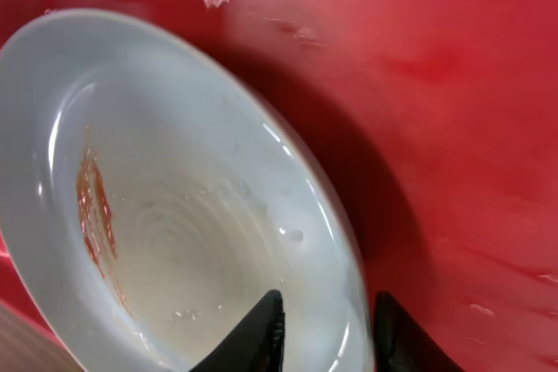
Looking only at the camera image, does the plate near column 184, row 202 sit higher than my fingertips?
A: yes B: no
A
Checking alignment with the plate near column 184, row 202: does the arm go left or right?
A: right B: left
B
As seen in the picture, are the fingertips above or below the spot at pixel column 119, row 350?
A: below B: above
B
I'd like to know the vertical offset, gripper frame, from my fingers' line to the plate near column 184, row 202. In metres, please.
up by 0.011m
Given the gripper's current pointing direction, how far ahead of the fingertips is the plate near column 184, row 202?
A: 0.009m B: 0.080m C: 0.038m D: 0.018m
C
